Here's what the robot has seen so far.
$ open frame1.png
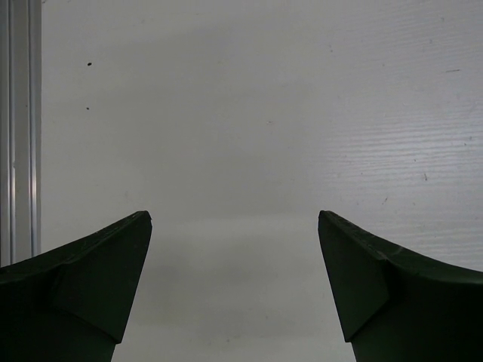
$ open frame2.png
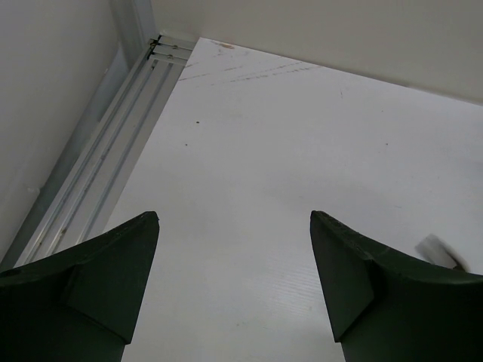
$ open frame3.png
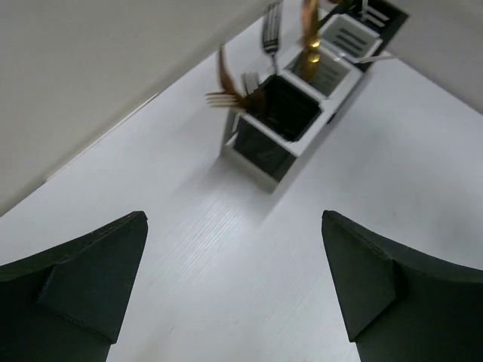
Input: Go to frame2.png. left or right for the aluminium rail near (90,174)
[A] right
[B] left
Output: B
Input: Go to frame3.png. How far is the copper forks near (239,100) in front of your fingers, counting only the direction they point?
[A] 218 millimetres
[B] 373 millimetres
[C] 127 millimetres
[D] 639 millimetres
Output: A
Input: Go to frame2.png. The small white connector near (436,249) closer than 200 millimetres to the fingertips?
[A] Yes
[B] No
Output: B
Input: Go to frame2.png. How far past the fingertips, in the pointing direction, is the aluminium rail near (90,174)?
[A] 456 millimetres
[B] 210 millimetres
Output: B
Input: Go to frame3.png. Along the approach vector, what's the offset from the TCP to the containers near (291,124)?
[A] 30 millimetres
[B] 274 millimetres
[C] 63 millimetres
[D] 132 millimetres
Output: B
